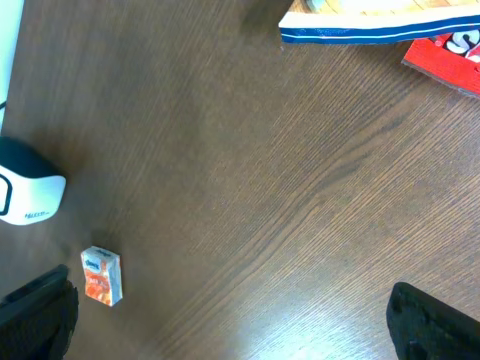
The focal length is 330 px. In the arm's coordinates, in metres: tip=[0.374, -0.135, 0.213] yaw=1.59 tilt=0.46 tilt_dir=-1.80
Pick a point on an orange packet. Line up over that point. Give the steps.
Orange packet: pixel (101, 261)
Going straight down, the gripper lands at: (340, 148)
Offset right in the picture ~ -0.298 m
Offset up in the picture ~ -0.188 m
Picture right, in the arm's axes = (cos(yaw), sin(yaw)) = (cos(1.59), sin(1.59)) = (-0.019, 1.000)
Picture up, in the arm's axes = (-sin(yaw), cos(yaw)) = (-1.000, -0.019)
Move = offset right * picture right + offset up * picture up = -0.298 * (-0.019, 1.000) + (-0.188) * (-1.000, -0.019) = (0.194, -0.294) m
New position = tip + move = (0.374, -0.135) + (0.194, -0.294) = (0.568, -0.429) m
Distance to move = sqrt(0.194**2 + (-0.294)**2) = 0.352 m
Lined up already (within 0.02 m)? 0.352 >= 0.02, so no
